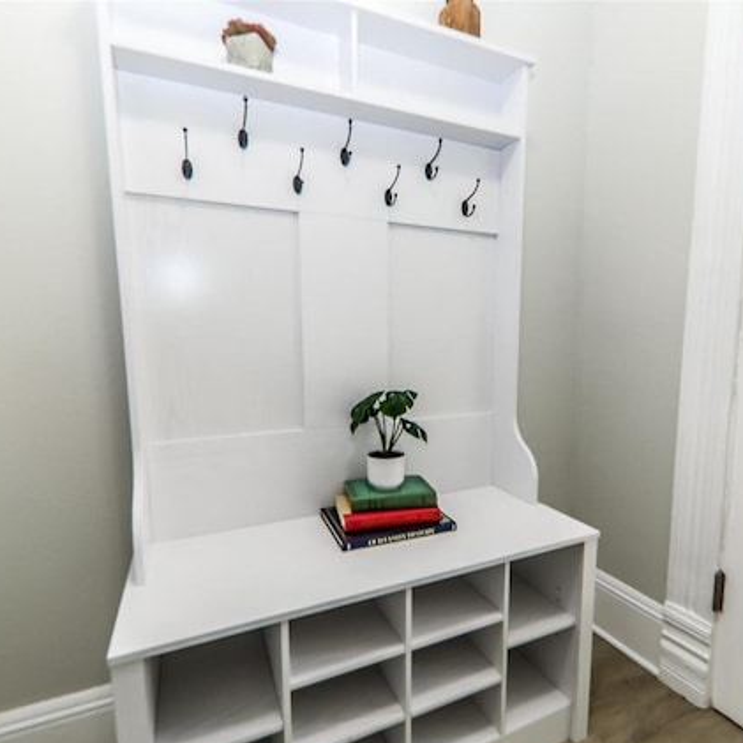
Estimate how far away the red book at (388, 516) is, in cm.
119.9
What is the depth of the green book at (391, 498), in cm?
123.0
